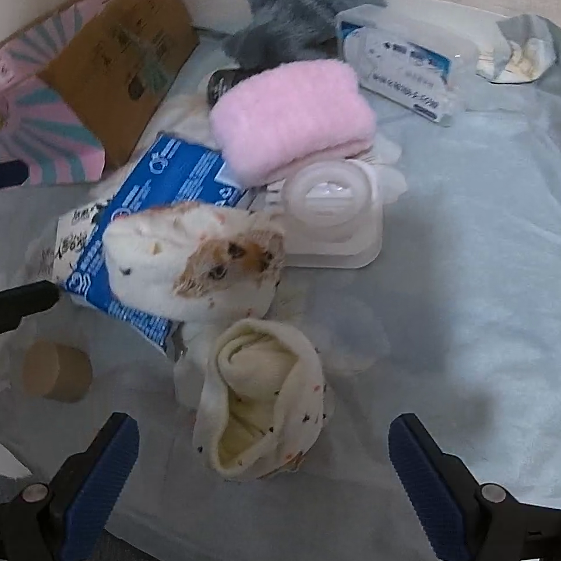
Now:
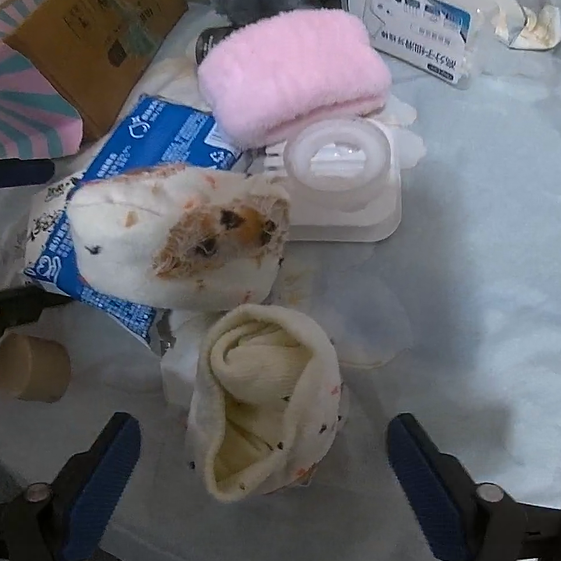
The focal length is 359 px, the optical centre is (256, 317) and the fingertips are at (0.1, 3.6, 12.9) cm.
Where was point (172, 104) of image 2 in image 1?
[187, 143]
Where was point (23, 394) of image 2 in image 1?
[49, 394]
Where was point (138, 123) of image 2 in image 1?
[157, 159]
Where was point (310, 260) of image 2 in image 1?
[302, 283]
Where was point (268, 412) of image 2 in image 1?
[262, 405]
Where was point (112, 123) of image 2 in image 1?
[131, 154]
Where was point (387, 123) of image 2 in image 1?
[373, 163]
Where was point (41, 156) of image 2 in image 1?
[64, 180]
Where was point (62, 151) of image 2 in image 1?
[84, 177]
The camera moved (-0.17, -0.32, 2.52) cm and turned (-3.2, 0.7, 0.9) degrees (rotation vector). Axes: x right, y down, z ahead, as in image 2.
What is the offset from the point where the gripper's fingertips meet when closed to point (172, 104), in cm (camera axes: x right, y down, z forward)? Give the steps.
In image 1: (187, 143)
Lens distortion: too large to triangulate
Estimated depth ≈ 14.1 cm
Right of the camera ≈ -3.9 cm
Down from the camera ≈ -9.8 cm
From the fingertips = (right, down, depth) - fingertips = (-3.9, -9.8, 14.1) - (0.1, 3.6, 12.9) = (-4.0, -13.4, 1.2) cm
If I closed now, would that point be between the fingertips? no
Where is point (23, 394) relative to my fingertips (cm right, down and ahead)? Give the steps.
In image 1: (49, 394)
Lens distortion: too large to triangulate
Estimated depth ≈ 13.6 cm
Right of the camera ≈ -10.6 cm
Down from the camera ≈ 3.5 cm
From the fingertips = (right, down, depth) - fingertips = (-10.6, 3.5, 13.6) - (0.1, 3.6, 12.9) = (-10.7, -0.1, 0.7) cm
If I closed now, would that point be between the fingertips? no
